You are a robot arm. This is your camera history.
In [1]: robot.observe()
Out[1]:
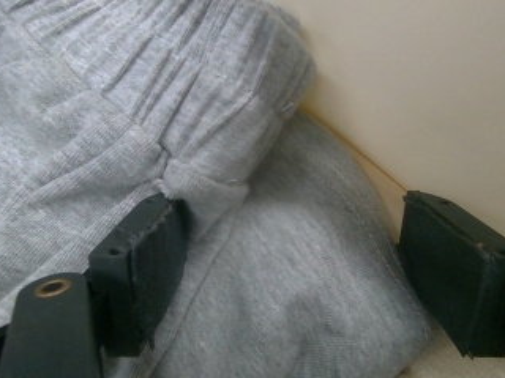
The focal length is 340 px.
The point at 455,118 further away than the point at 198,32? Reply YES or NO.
YES

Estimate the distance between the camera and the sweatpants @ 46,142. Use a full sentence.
The sweatpants @ 46,142 are at a depth of 8.6 centimeters.

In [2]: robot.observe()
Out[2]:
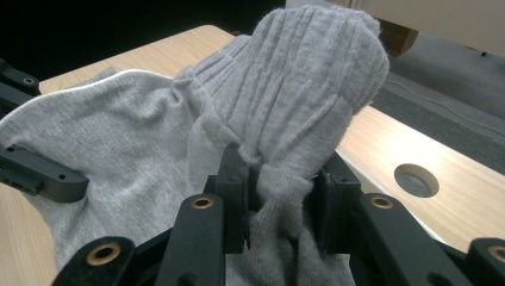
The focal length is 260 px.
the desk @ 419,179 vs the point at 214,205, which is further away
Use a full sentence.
Ranking the desk @ 419,179 and the point at 214,205 by depth, the farther comes out as the desk @ 419,179.

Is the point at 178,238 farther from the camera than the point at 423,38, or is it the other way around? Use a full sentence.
When the point at 178,238 and the point at 423,38 are compared by camera distance, the farther is the point at 423,38.

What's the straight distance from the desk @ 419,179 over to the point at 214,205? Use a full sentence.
The point at 214,205 lies at a distance from the desk @ 419,179 of about 33.8 centimeters.

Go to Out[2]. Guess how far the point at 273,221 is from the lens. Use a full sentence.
The z-distance from the camera to the point at 273,221 is 8.2 centimeters.

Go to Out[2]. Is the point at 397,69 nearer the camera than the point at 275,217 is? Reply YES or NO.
NO

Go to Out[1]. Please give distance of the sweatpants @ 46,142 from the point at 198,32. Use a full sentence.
The Euclidean distance from the sweatpants @ 46,142 to the point at 198,32 measures 4.7 centimeters.

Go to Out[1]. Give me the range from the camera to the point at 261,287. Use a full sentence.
The point at 261,287 sits 8.3 centimeters from the camera.

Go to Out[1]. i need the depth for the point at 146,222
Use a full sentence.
The range from the camera to the point at 146,222 is 7.3 centimeters.

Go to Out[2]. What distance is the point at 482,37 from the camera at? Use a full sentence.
The depth at the point at 482,37 is 123.6 centimeters.

